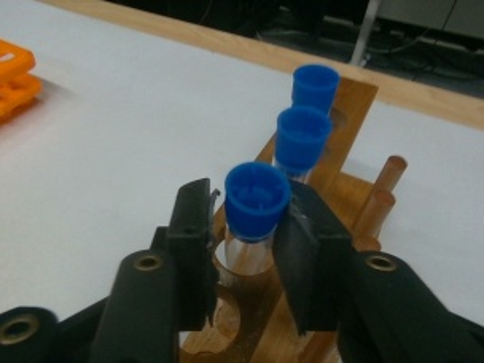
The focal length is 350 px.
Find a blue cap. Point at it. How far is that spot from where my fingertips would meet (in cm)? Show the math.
Where the fingertips would meet: at (237, 210), depth ≈ 11.2 cm
Blue cap: at (255, 183), depth ≈ 8.2 cm
Forward = object depth - fingertip depth = 8.2 - 11.2 = -3.0 cm
Right of the fingertips ≈ 0.2 cm
Down from the fingertips ≈ -0.8 cm
Straight-line distance = √(forward² + right² + down²) = √((-3.0)² + 0.2² + (-0.8)²) = 3.1 cm
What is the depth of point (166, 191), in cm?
25.6
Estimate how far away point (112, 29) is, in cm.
45.2
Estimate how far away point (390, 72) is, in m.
1.606
